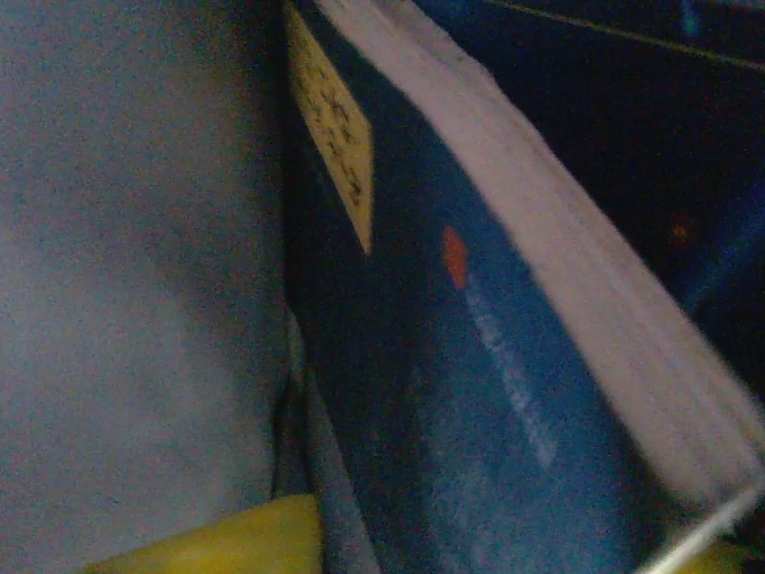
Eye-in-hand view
[request] fingertips to the blue book at pixel column 487, row 393, full move in tool frame pls
I need it in centimeters.
[reply] Looks like 0.9 cm right, 3.2 cm up and 0.9 cm back.
